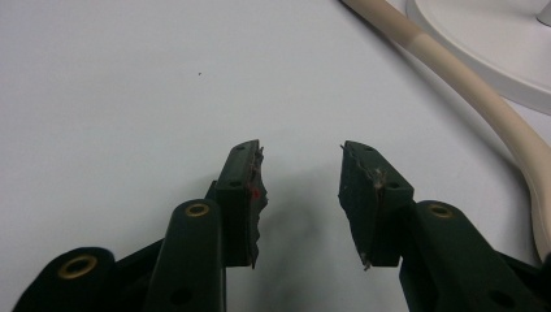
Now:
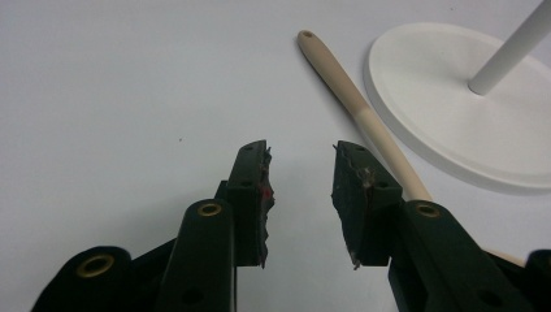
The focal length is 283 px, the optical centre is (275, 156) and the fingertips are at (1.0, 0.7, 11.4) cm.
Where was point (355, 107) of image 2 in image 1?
[407, 34]
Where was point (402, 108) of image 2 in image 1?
[461, 40]
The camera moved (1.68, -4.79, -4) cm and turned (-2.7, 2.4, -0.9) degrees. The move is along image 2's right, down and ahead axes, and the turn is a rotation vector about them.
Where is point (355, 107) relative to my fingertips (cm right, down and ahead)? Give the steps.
Match in image 1: (407, 34)
Lens distortion: small
With the camera's turn undone = (407, 34) rotated by (2.7, -2.4, 0.9) degrees = (397, 22)
Disparity in y = 22 - 107 = -85 px
Pixels from centre = 22 - 156 = -134 px
Depth = (focal length * move down - pixels from centre * move ahead) / disparity = (283 * (-4.79) - (-134) * (-4)) / (-85) = (-1355.57 - 536) / (-85) = -1891.57 / (-85) = 22.3 cm
Right of the camera = (x - centre x) * depth / focal length = (355 - 275) * 22.3 / 283 = 6.3 cm
Down from the camera = (y - centre y) * depth / focal length = (107 - 156) * 22.3 / 283 = -3.9 cm
From the fingertips = (right, down, depth) - fingertips = (6.3, -3.9, 22.3) - (1.0, 0.7, 11.4) = (5.3, -4.6, 10.9) cm
Would the fingertips close on that exact spot? no
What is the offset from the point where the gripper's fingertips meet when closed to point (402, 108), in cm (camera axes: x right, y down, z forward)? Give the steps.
Match in image 1: (461, 40)
Lens distortion: small
With the camera's turn undone = (461, 40) rotated by (2.7, -2.4, 0.9) degrees = (450, 30)
Disparity in y = 30 - 108 = -78 px
Pixels from centre = 30 - 156 = -126 px
Depth = (focal length * move down - pixels from centre * move ahead) / disparity = (283 * (-4.79) - (-126) * (-4)) / (-78) = (-1355.57 - 504) / (-78) = -1859.57 / (-78) = 23.8 cm
Right of the camera = (x - centre x) * depth / focal length = (402 - 275) * 23.8 / 283 = 10.7 cm
Down from the camera = (y - centre y) * depth / focal length = (108 - 156) * 23.8 / 283 = -4.0 cm
From the fingertips = (right, down, depth) - fingertips = (10.7, -4.0, 23.8) - (1.0, 0.7, 11.4) = (9.7, -4.7, 12.4) cm
Would the fingertips close on that exact spot? no
